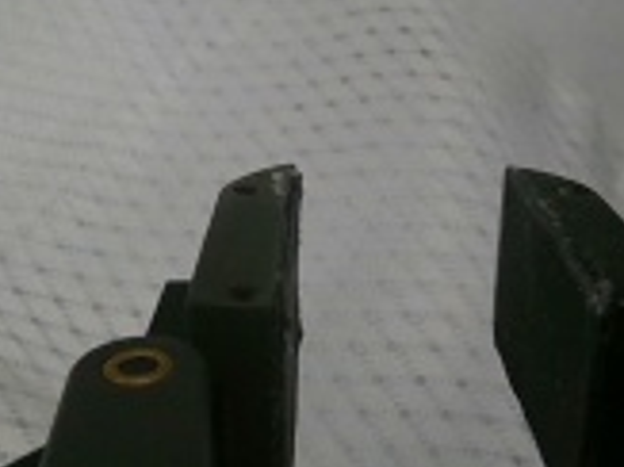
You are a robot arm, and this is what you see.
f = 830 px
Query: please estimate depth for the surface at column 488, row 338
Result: 18.7 cm, roughly.
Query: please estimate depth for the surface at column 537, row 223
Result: 9.4 cm, roughly.
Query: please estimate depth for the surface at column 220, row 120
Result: 18.9 cm, roughly.
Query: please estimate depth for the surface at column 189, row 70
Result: 19.3 cm, roughly.
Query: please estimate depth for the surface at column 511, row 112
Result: 21.5 cm, roughly.
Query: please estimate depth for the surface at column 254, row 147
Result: 18.9 cm, roughly.
